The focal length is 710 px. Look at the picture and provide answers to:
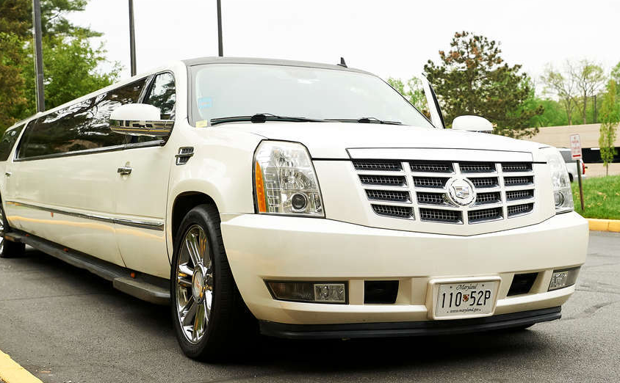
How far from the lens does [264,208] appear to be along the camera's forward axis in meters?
3.60

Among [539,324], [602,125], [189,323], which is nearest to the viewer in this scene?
[189,323]

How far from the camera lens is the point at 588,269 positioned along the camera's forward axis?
25.9 ft

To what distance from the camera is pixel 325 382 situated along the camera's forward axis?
371 centimetres

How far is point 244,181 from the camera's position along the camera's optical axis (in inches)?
145

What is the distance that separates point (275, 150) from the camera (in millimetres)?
3675

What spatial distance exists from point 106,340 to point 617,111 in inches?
1916

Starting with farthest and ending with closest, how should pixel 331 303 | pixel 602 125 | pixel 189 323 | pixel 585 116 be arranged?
1. pixel 585 116
2. pixel 602 125
3. pixel 189 323
4. pixel 331 303

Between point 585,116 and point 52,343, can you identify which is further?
point 585,116

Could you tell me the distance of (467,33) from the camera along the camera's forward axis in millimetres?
45459

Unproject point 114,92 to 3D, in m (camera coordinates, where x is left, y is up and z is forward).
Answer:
(1.69, 0.86, 6.19)

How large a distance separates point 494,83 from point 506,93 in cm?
120

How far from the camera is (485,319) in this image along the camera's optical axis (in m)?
3.80

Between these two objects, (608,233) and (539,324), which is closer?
(539,324)

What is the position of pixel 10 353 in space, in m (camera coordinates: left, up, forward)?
(1.88, -1.02, 4.49)

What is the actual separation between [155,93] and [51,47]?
43651 millimetres

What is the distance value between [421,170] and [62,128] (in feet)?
15.8

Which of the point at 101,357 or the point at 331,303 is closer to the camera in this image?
the point at 331,303

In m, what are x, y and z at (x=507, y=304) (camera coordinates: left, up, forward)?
(-1.06, -0.61, 3.82)

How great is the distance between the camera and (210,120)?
15.0 ft

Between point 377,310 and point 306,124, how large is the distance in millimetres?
1281

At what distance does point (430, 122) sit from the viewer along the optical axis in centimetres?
548

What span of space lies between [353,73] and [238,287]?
2.57 m
